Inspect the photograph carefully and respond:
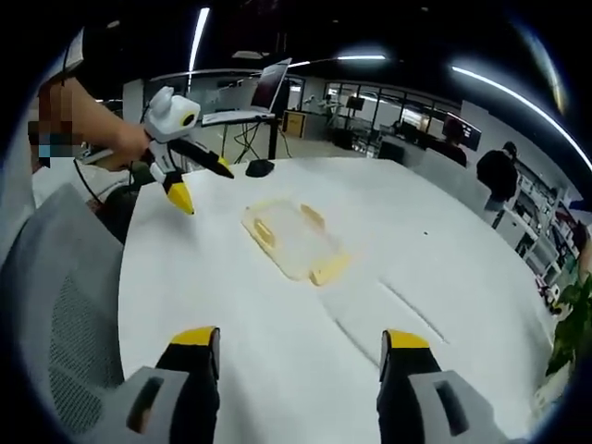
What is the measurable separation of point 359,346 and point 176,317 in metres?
0.212

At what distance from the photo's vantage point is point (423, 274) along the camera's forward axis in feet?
0.935

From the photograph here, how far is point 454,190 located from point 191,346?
3.699ft

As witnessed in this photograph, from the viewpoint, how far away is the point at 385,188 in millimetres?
568

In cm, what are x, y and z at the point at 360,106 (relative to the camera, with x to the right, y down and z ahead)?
(157.7, -326.5, 391.8)

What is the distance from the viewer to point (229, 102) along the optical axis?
443.2cm

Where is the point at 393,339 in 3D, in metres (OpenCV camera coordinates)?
(0.052, 0.056, 0.086)

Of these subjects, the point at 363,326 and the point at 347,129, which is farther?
the point at 347,129

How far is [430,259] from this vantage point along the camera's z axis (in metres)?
0.319

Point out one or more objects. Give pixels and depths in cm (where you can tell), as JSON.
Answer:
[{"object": "container", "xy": [291, 237], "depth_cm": 31.9}, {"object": "grey chair", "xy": [64, 304]}]

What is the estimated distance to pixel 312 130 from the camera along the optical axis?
463.0 cm

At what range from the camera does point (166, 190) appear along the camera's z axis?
0.231m

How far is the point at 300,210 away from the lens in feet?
1.266

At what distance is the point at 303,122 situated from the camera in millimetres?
4404

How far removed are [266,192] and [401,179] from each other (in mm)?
579

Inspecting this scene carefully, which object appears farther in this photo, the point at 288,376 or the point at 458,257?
the point at 458,257

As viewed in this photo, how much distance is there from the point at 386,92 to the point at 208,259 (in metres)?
5.777

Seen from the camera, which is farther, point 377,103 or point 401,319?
point 377,103
